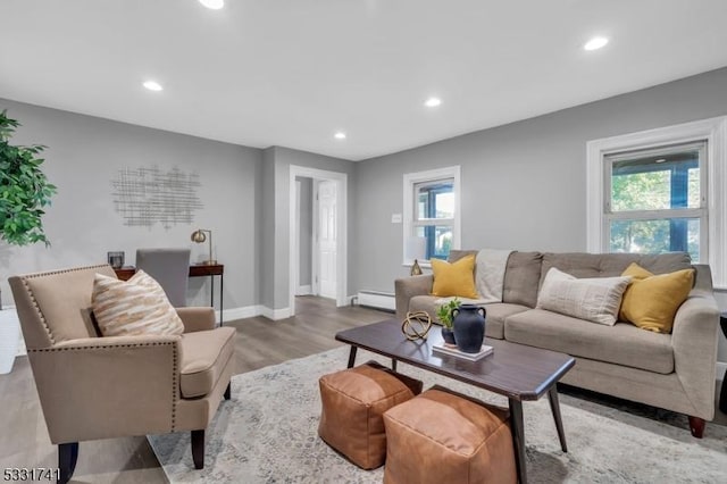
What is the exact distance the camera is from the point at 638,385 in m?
1.94

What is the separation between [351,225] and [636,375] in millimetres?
4089

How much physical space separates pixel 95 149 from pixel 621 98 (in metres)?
5.11

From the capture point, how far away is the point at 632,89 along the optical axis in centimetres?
285

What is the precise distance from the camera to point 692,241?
2734 millimetres

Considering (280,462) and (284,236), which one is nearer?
(280,462)

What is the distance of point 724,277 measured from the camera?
2.47m

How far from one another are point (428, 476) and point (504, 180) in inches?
128

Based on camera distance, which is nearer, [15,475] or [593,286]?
[15,475]

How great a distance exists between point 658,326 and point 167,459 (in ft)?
9.36

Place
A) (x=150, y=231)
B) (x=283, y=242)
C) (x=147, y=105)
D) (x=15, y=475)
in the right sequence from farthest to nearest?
(x=283, y=242) > (x=150, y=231) > (x=147, y=105) > (x=15, y=475)

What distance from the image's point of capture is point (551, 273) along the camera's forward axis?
9.11 ft

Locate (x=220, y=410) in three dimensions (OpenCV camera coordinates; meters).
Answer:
(-0.88, 1.04, 2.07)

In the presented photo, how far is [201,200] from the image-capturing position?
422 cm

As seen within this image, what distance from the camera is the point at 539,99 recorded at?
306 centimetres

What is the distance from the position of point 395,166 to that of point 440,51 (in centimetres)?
266

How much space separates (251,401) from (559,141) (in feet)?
11.6

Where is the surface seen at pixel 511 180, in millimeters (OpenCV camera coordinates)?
(1632, -681, 3695)

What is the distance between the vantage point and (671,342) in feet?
6.19

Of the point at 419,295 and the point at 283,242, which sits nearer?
the point at 419,295

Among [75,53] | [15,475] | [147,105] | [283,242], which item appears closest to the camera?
[15,475]

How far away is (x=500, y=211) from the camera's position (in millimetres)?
3797

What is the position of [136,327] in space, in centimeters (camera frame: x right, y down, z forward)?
(-110, 42, 163)
